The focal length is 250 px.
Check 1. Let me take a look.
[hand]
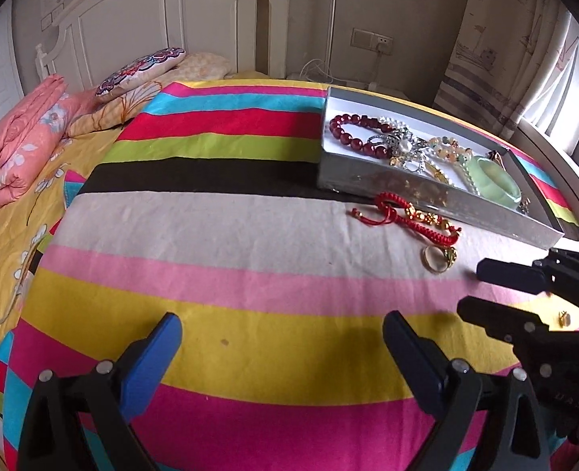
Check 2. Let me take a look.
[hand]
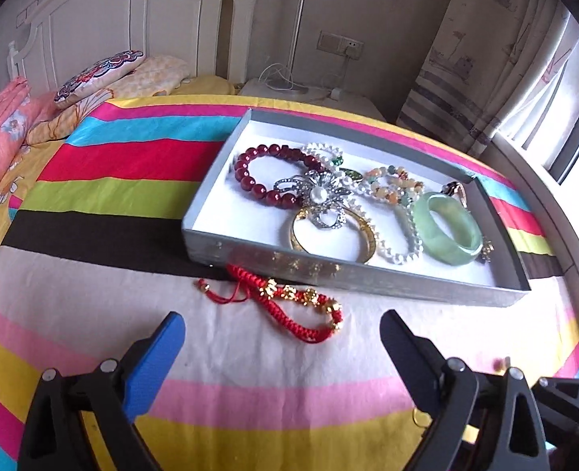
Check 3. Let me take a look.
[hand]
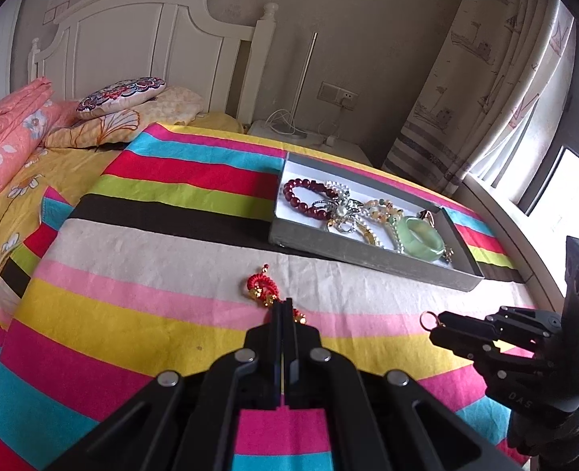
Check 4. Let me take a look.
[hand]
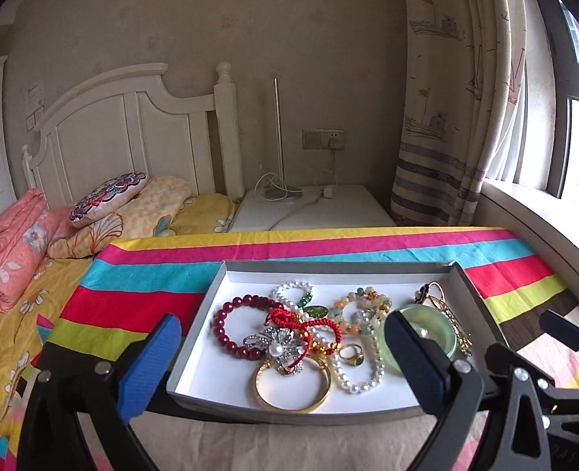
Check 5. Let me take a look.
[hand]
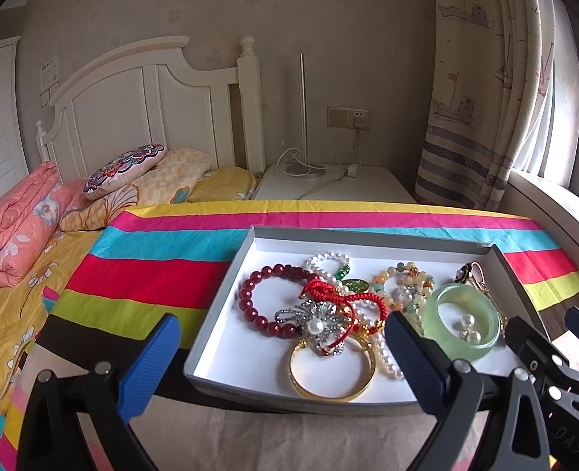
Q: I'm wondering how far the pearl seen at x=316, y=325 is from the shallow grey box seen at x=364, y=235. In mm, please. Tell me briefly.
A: Roughly 121mm.
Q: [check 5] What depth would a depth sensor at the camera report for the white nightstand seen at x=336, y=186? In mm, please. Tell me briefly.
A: The white nightstand seen at x=336, y=186 sits about 786mm away.
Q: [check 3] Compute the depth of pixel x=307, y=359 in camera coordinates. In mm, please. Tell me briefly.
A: Pixel x=307, y=359 sits about 76mm away.
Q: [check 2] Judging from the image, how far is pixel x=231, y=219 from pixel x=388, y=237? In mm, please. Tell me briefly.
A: roughly 119mm
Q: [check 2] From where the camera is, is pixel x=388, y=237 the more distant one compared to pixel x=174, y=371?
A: Yes
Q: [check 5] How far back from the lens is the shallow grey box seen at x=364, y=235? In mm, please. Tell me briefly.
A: I'd estimate 246mm.
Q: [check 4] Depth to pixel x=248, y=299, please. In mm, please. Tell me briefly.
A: About 251mm.
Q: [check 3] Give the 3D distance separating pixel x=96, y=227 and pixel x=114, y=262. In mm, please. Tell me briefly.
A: It comes to 58mm.
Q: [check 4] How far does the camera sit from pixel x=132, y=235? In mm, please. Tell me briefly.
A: Roughly 645mm.
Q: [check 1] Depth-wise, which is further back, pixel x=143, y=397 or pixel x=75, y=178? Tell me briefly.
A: It would be pixel x=75, y=178.
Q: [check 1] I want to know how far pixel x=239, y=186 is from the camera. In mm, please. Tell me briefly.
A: That's 177mm.
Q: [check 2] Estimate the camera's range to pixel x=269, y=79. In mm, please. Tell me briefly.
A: Maybe 805mm.
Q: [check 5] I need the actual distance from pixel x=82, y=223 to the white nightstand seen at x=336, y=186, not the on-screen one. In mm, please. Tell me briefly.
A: Close to 910mm.
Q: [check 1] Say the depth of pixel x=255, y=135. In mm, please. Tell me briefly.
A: Somewhere near 227mm.
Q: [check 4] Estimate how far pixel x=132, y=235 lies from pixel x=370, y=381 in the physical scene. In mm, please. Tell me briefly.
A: roughly 737mm
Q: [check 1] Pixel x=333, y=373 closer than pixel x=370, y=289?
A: Yes
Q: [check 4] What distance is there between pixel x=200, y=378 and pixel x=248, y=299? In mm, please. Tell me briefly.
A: About 100mm apart.
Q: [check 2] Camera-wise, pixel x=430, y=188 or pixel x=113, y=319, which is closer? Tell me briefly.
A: Pixel x=113, y=319 is closer.
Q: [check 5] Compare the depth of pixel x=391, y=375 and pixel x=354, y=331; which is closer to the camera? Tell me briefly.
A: Pixel x=391, y=375 is in front.
